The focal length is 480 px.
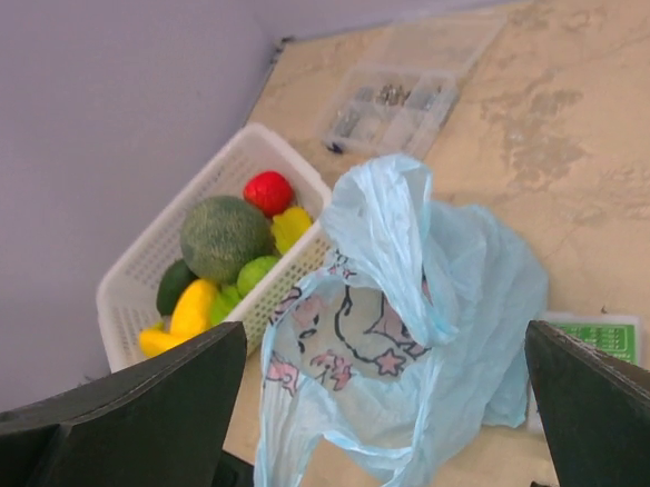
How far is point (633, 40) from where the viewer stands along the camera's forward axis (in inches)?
20.88

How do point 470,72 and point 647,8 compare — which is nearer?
point 647,8

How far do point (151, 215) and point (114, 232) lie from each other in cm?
7.1

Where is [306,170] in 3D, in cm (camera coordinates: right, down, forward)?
(-2.1, -8.8, 59.3)

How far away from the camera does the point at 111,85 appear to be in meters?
0.821

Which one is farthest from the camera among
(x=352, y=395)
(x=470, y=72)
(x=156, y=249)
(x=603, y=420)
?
(x=156, y=249)

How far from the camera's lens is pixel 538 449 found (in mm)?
403

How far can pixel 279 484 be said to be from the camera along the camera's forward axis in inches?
16.44

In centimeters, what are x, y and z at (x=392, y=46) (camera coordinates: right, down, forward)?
(11.1, -32.3, 78.5)

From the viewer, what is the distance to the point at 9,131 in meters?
0.728

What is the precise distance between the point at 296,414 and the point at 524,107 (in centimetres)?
44.8

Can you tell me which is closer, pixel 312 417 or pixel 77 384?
pixel 312 417

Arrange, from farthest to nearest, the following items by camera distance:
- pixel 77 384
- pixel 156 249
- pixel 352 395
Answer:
pixel 77 384
pixel 156 249
pixel 352 395

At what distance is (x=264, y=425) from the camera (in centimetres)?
42.8

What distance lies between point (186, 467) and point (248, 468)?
0.509m

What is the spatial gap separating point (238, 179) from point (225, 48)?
371 mm

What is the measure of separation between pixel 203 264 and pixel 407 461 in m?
0.390

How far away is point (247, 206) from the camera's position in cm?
66.2

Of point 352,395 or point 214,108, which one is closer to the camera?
point 352,395

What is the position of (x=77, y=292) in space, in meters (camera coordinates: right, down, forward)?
(-0.387, 0.079, 0.814)

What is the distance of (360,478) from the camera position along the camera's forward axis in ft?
1.600

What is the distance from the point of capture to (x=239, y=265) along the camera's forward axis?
629 millimetres

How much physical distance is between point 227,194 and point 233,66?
369mm
